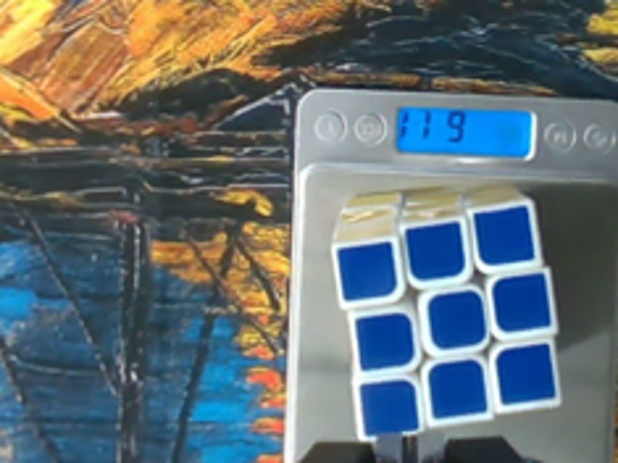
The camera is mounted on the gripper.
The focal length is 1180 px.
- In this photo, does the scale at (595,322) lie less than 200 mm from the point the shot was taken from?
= No.
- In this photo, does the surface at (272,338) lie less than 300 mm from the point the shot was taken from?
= No.
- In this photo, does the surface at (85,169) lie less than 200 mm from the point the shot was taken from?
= No.
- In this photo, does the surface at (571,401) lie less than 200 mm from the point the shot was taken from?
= No.
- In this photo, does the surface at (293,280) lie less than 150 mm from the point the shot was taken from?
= No.
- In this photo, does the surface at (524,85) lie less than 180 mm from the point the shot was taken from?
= No.
